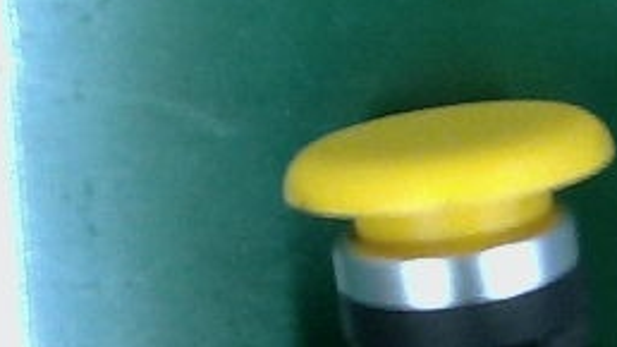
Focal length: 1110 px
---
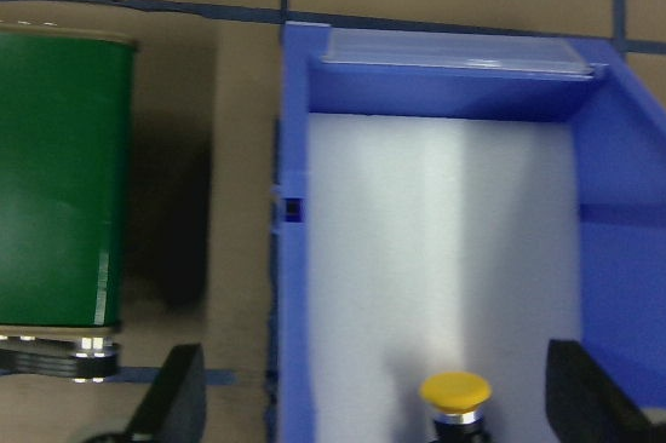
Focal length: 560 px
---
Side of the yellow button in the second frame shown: right.
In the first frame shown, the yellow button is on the right.
